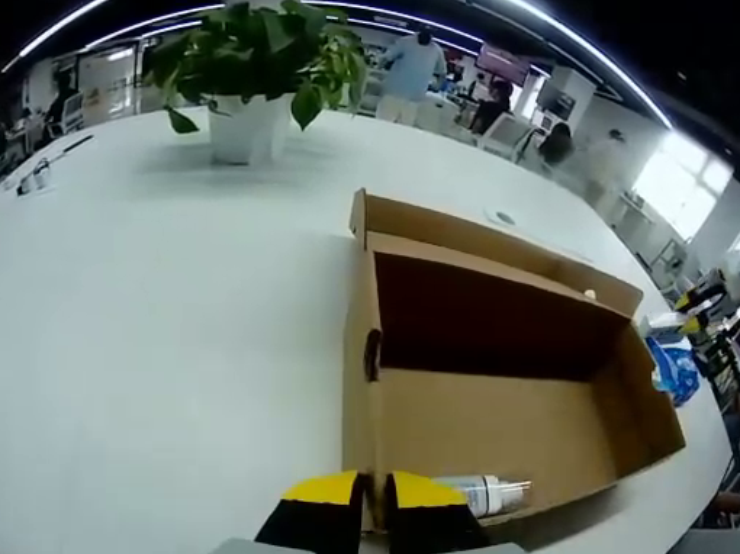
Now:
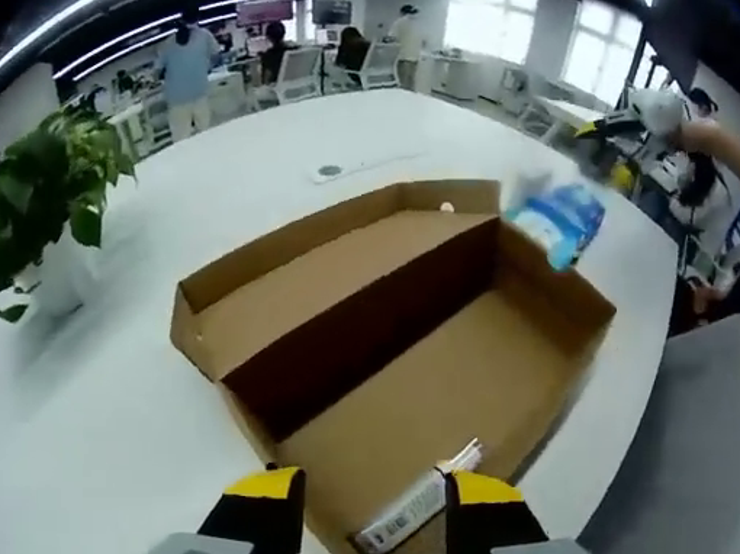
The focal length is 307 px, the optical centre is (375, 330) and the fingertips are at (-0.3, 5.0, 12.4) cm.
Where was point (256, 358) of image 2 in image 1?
[408, 260]
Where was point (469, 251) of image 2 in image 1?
[593, 335]
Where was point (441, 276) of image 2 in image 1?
[566, 332]
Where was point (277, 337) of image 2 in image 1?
[437, 261]
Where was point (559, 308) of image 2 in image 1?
[638, 424]
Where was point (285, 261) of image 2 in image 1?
[445, 245]
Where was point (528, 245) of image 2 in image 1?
[643, 356]
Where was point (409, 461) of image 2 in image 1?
[463, 457]
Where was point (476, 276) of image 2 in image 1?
[585, 360]
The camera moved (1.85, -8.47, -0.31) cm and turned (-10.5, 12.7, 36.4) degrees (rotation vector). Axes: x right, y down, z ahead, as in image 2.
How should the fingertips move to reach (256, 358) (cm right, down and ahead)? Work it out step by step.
In image 1: (408, 260)
Lens distortion: small
With the camera's turn undone = (408, 260) rotated by (10.5, -12.7, -36.4) degrees = (274, 215)
Shift in y = 215 − 358 = -143 px
Pixels from centre = 215 − 330 = -115 px
Depth = (focal length × move down − pixels from centre × move ahead) / shift = (307 × (-8.47) − (-115) × (-0.31)) / (-143) = (-2600.29 − 35.65) / (-143) = -2635.94 / (-143) = 18.4 cm
Right of the camera ≈ -7.7 cm
Down from the camera ≈ 1.8 cm
From the fingertips = (right, down, depth) − fingertips = (-7.7, 1.8, 18.4) − (-0.3, 5.0, 12.4) = (-7.4, -3.2, 6.0) cm
Between the fingers? no
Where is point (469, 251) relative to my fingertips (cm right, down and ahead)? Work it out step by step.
In image 1: (593, 335)
Lens distortion: too large to triangulate
Depth by eye ≈ 27.7 cm
Right of the camera ≈ 9.0 cm
Down from the camera ≈ -7.6 cm
From the fingertips = (right, down, depth) − fingertips = (9.0, -7.6, 27.7) − (-0.3, 5.0, 12.4) = (9.3, -12.6, 15.3) cm
Between the fingers? no
